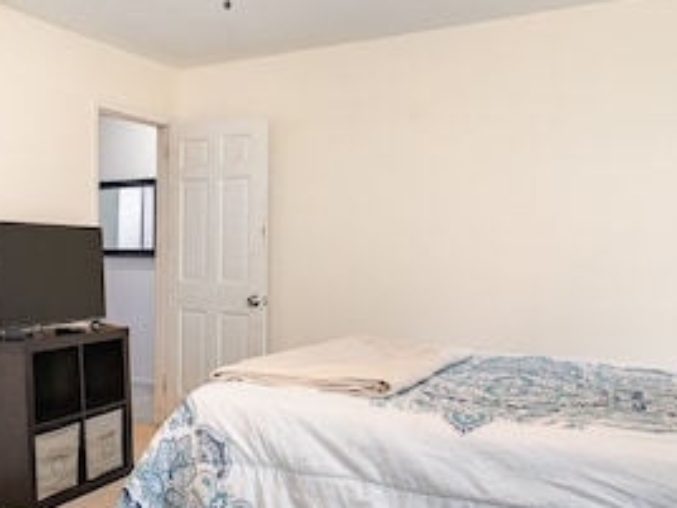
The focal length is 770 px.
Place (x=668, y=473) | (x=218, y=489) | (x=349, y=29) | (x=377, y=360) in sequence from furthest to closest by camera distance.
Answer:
(x=349, y=29) > (x=377, y=360) > (x=218, y=489) > (x=668, y=473)

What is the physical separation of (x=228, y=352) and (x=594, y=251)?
7.01 ft

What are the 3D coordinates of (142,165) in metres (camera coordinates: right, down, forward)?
(-1.59, -0.71, 6.01)

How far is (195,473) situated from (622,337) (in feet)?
8.82

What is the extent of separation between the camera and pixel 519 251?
14.3 ft

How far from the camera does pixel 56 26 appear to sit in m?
4.05

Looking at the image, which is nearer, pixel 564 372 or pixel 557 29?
pixel 564 372

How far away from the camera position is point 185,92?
5.20m

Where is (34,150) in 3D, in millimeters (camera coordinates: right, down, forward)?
(-1635, -563, 3900)

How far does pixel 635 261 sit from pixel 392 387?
7.40ft

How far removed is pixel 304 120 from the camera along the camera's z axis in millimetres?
4856

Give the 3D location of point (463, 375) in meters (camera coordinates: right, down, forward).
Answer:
(0.41, 0.43, 2.81)

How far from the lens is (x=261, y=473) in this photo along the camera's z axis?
6.83 ft

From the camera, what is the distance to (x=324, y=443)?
6.69 ft

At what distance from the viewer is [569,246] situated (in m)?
4.27

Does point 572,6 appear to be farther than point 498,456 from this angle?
Yes

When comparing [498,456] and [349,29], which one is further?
[349,29]

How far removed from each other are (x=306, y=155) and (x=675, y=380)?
2.59 metres

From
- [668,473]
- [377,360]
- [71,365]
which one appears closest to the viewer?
[668,473]

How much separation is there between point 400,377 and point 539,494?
2.17ft

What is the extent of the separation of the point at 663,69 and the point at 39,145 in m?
3.12

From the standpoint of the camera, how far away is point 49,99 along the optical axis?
402 cm

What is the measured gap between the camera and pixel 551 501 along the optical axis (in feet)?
6.01
